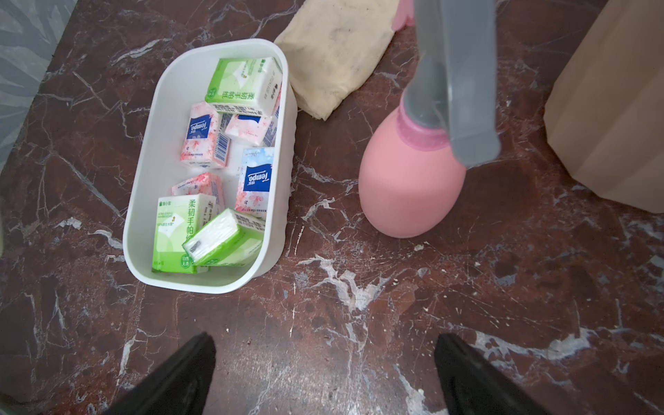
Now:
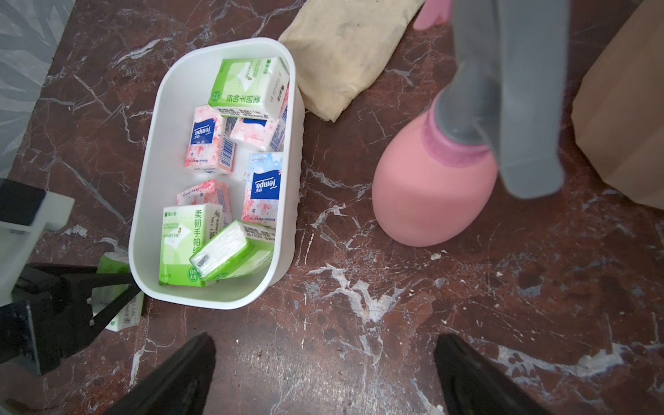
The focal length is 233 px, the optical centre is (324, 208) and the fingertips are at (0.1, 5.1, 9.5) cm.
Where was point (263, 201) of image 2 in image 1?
[255, 193]
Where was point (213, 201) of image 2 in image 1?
[207, 193]
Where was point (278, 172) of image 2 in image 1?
[270, 166]
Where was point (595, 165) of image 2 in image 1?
[564, 162]
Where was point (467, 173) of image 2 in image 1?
[435, 157]
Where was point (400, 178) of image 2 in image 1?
[379, 165]
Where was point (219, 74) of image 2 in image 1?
[216, 72]
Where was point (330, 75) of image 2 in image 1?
[322, 77]
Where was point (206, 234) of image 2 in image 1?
[199, 223]
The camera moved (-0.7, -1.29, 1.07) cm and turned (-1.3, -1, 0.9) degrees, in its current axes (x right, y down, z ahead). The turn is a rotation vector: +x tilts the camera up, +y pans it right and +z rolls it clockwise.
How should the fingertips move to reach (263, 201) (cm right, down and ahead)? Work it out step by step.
Match in image 1: (255, 193)
Lens distortion: small
With the camera's turn undone = (255, 193) rotated by (1.3, 1, -0.9) degrees = (259, 189)
Parallax in y = 189 - 201 = -12 px
Pixels from centre = 189 - 208 = -19 px
Depth = (focal length * move down - pixels from centre * move ahead) / parallax = (233 * (-1.29) - (-19) * 1.07) / (-12) = (-300.57 - (-20.33)) / (-12) = -280.24 / (-12) = 23.4 cm
Right of the camera = (x - centre x) * depth / focal length = (263 - 324) * 23.4 / 233 = -6.1 cm
Down from the camera = (y - centre y) * depth / focal length = (201 - 208) * 23.4 / 233 = -0.7 cm
Offset = (right, down, depth) - fingertips = (-6.1, -0.7, 23.4) - (0.1, 5.1, 9.5) = (-6.2, -5.8, 13.9) cm
Between the fingers? no
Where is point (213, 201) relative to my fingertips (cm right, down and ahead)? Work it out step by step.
Match in image 1: (207, 193)
Lens distortion: small
With the camera's turn undone = (207, 193) rotated by (1.3, 1, -0.9) degrees = (212, 190)
Parallax in y = 190 - 201 = -11 px
Pixels from centre = 190 - 208 = -18 px
Depth = (focal length * move down - pixels from centre * move ahead) / parallax = (233 * (-1.29) - (-18) * 1.07) / (-11) = (-300.57 - (-19.26)) / (-11) = -281.31 / (-11) = 25.6 cm
Right of the camera = (x - centre x) * depth / focal length = (213 - 324) * 25.6 / 233 = -12.2 cm
Down from the camera = (y - centre y) * depth / focal length = (201 - 208) * 25.6 / 233 = -0.8 cm
Offset = (right, down, depth) - fingertips = (-12.2, -0.8, 25.6) - (0.1, 5.1, 9.5) = (-12.3, -5.9, 16.1) cm
Between the fingers? no
